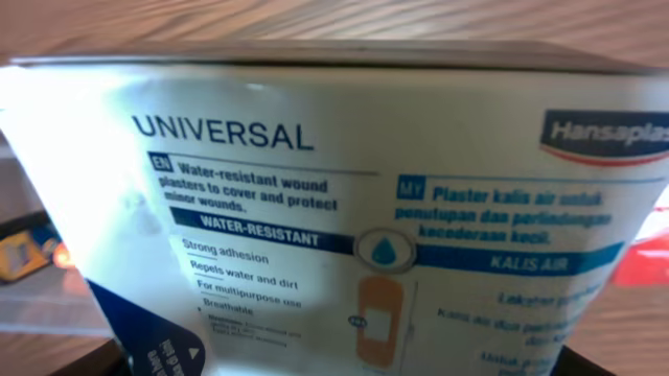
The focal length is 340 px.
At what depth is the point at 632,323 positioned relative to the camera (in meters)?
0.284

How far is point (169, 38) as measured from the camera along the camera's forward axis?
0.916 ft

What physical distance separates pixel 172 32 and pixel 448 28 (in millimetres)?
220

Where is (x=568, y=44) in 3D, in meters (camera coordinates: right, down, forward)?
(0.169, -0.102, 0.240)

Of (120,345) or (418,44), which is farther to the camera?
(418,44)

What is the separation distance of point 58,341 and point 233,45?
1.267 feet

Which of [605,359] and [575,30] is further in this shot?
[605,359]

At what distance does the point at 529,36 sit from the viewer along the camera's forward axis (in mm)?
242

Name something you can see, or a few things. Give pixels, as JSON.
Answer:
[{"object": "white plaster box", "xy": [345, 210]}]

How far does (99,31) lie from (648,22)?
41.8cm

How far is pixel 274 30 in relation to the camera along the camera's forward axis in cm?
26.6

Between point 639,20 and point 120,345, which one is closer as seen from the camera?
point 120,345

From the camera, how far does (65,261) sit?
0.312m

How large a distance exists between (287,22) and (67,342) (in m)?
0.419

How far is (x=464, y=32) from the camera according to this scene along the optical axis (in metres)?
0.248

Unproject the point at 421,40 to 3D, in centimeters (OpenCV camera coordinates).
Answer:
(6.8, -11.0, 25.3)

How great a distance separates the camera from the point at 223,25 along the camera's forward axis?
0.889 ft

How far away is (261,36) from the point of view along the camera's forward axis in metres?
0.269
